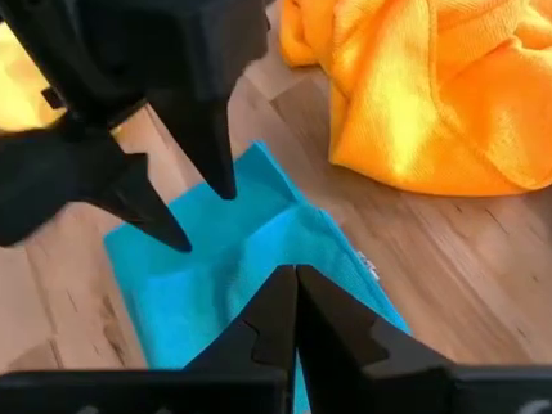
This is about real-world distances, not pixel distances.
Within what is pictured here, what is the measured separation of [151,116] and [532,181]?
0.911 ft

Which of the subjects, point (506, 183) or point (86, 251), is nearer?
point (506, 183)

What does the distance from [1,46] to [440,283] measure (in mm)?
390

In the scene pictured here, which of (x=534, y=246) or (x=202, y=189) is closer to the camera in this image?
(x=534, y=246)

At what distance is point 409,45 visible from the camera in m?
0.264

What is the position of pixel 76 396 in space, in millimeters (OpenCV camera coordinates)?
(-17, 16, 34)

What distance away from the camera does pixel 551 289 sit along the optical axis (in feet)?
0.795

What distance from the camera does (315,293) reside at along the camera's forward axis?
86mm

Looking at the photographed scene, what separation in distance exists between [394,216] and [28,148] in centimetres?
21.1

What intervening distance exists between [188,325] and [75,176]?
0.453 feet

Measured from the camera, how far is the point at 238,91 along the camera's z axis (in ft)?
1.111

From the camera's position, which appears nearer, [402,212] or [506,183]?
[506,183]

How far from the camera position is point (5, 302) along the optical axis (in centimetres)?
30.5

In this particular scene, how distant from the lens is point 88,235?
314 mm

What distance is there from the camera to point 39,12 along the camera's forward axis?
15.6cm

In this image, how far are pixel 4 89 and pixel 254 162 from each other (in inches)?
8.76

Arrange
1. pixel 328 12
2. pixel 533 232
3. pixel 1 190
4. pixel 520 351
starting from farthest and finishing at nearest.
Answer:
pixel 328 12
pixel 533 232
pixel 520 351
pixel 1 190

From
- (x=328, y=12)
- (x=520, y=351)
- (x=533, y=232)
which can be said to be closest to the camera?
(x=520, y=351)

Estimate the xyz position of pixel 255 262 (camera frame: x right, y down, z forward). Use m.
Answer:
(-0.014, 0.037, 0.276)

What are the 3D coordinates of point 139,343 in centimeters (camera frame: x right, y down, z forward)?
(-9.2, 9.2, 27.5)

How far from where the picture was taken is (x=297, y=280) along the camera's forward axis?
94 mm

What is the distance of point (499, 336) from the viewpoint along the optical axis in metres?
0.238
